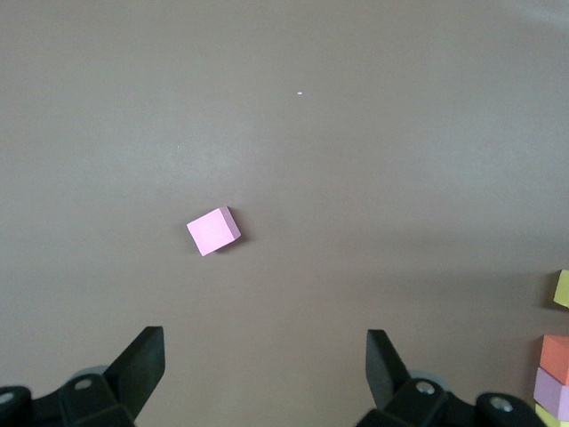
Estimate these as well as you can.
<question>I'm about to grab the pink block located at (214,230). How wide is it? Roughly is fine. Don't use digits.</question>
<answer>Seven centimetres.</answer>
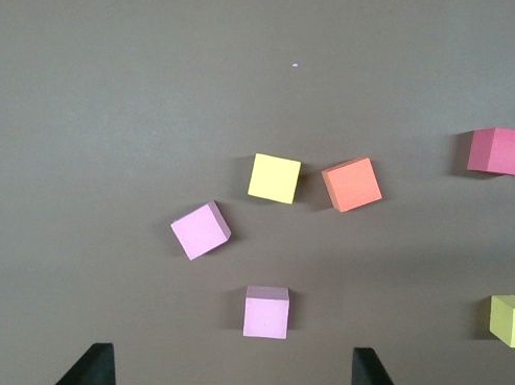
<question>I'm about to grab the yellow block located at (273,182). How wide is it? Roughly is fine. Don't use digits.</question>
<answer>Six centimetres.</answer>
